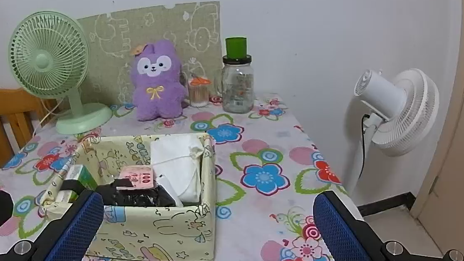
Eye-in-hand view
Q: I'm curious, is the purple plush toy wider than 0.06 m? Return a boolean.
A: true
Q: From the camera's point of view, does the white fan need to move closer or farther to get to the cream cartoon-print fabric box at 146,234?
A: closer
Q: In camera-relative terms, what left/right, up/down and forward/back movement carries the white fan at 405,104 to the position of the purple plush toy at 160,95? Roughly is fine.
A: left 0.71 m, up 0.02 m, forward 0.05 m
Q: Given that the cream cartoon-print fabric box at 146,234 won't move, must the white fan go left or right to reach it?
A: left
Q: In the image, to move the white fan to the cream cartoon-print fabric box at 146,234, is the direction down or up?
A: down
